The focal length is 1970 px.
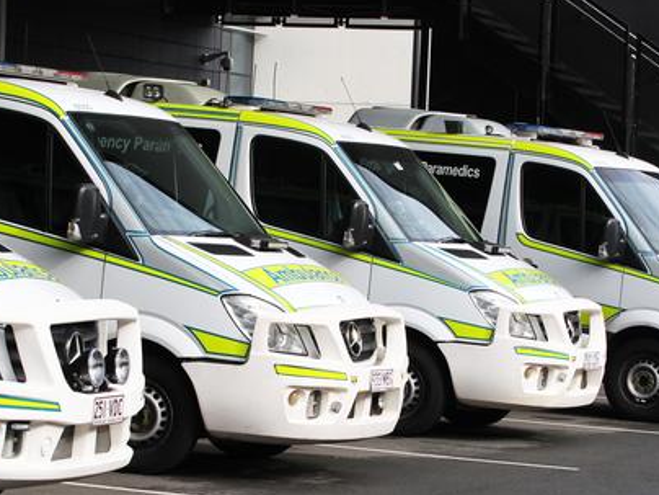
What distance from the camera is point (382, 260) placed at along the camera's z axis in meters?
13.5

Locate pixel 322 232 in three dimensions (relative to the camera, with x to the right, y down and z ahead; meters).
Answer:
(-0.05, -0.10, 13.51)

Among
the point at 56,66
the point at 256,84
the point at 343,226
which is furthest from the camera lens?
the point at 256,84

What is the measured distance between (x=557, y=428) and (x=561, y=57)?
38.6 feet

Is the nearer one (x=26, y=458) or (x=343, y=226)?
(x=26, y=458)

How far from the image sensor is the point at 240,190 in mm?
13274

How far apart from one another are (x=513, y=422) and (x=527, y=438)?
3.85 feet

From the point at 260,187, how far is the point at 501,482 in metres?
2.84

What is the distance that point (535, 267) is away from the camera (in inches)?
579

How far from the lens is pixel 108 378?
29.1 feet

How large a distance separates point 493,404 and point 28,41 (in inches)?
484

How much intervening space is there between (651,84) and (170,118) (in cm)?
1473

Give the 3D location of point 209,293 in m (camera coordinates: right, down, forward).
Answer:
(-0.66, 0.25, 10.86)

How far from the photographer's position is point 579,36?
26286mm

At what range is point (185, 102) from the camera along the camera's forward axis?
51.9ft

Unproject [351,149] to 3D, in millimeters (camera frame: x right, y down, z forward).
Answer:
(154, -684, 13778)

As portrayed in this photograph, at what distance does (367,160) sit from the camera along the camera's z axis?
546 inches

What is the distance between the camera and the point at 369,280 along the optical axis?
13.5 meters

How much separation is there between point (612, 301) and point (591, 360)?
1996mm

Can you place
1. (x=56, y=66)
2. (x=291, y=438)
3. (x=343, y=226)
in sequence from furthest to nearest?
(x=56, y=66), (x=343, y=226), (x=291, y=438)

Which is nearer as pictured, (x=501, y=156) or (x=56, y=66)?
(x=501, y=156)

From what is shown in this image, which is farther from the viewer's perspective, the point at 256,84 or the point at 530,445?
the point at 256,84

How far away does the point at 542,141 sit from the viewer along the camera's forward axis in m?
16.5
